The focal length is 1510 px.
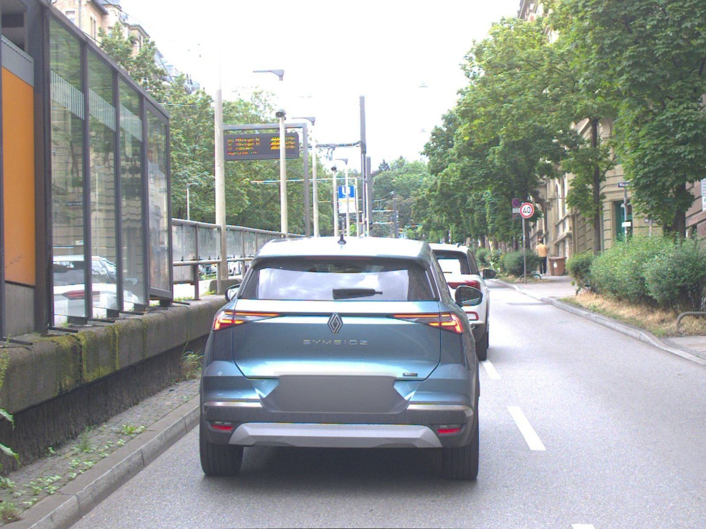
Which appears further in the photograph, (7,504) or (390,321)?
(390,321)

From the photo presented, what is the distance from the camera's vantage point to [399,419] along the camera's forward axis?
8.55 m

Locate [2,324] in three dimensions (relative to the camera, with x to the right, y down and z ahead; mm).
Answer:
(-2087, 357, 8988)

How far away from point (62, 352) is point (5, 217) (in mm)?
906

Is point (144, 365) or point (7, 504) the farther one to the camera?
point (144, 365)

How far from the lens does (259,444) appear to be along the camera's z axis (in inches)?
338

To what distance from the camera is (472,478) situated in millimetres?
9074

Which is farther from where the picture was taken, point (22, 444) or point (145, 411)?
point (145, 411)

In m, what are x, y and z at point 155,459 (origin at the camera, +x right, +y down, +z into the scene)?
(-1.32, 1.30, 10.13)

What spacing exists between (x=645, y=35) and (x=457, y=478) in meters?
17.9

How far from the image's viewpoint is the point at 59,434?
9641mm

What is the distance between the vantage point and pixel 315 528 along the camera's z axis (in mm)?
8103

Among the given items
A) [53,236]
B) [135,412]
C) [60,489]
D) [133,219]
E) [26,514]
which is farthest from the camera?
[133,219]

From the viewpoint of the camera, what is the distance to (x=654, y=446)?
11732mm

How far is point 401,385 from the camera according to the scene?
859 cm

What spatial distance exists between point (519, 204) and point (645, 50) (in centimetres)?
4426

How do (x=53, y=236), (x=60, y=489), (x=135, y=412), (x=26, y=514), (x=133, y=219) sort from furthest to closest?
(x=133, y=219)
(x=135, y=412)
(x=53, y=236)
(x=60, y=489)
(x=26, y=514)

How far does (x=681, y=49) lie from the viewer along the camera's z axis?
975 inches

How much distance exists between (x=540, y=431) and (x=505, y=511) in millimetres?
3788

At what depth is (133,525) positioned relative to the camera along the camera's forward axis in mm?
8185

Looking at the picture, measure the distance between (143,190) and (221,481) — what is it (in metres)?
5.14

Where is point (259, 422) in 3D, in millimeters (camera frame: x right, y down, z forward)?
(-531, 887, 8560)

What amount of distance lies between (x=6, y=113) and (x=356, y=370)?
265 cm
